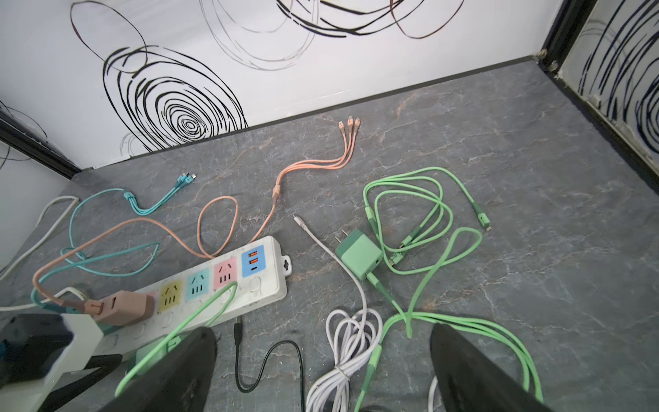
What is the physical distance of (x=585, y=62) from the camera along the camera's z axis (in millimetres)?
370

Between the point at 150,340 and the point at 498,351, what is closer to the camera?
the point at 498,351

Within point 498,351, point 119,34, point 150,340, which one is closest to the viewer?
point 498,351

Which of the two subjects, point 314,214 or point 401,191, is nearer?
point 401,191

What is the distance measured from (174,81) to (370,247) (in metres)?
0.530

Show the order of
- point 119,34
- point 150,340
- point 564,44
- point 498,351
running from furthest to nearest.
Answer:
point 119,34 > point 564,44 > point 150,340 > point 498,351

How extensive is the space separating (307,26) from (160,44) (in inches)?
11.41

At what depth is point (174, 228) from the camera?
0.428 m

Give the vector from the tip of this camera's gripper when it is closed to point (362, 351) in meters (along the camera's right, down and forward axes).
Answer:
(0.042, 0.095, 0.151)

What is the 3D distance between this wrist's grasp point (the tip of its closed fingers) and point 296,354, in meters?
0.206

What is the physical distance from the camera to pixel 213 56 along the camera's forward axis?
45.7 centimetres

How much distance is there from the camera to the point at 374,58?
1.459 ft

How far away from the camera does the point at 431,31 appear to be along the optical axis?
40.5 centimetres

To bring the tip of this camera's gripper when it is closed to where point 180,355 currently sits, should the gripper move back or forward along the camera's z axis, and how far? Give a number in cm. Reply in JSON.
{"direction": "back", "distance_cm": 1.9}

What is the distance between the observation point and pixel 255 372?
0.880ft

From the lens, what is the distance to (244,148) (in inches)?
19.52

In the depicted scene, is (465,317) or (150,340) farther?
(150,340)

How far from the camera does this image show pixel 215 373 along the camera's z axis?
280mm

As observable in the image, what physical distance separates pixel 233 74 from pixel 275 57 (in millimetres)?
99

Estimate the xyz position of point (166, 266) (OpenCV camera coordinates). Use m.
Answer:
(-0.261, 0.096, 0.386)

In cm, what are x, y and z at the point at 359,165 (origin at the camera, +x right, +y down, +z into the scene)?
(6.1, -6.1, 38.4)

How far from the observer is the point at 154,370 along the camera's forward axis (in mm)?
69

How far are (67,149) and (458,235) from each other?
0.984 metres

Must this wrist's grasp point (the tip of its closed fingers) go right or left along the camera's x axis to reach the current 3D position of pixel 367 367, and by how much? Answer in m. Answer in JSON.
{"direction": "right", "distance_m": 0.046}

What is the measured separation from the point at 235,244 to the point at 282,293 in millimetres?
127

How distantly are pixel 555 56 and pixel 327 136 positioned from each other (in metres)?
0.417

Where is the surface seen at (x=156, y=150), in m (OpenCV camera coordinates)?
(-0.458, -0.141, 0.635)
